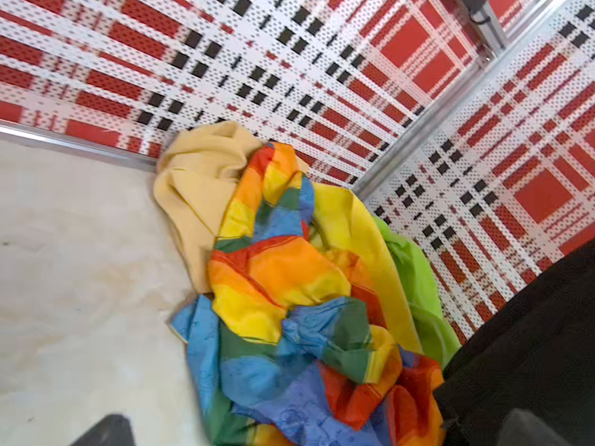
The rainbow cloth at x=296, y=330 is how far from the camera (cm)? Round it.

42 cm

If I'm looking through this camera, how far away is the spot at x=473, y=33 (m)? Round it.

0.68 m

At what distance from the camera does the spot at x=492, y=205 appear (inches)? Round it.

28 in

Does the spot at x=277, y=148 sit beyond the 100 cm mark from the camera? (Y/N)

N

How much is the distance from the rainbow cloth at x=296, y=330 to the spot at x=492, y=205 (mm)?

501 mm

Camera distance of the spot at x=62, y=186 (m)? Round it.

0.44 m

